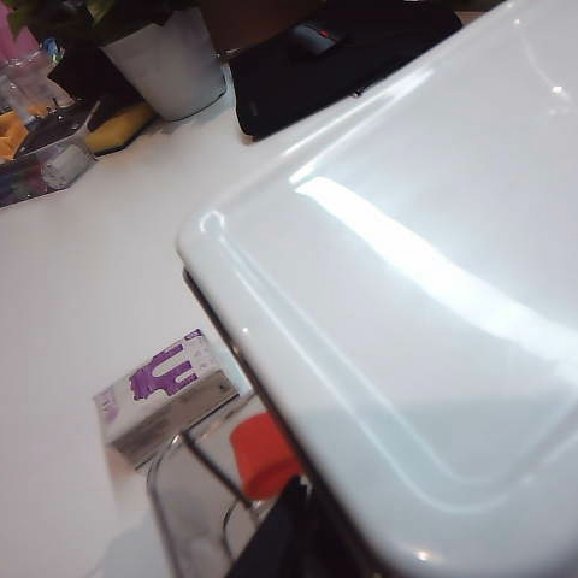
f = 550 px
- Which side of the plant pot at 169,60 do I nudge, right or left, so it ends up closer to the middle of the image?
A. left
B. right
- A
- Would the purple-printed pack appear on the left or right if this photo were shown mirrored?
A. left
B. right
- B
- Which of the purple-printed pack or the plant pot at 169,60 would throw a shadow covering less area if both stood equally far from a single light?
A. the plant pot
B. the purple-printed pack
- B
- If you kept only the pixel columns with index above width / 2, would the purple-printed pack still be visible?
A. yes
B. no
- B
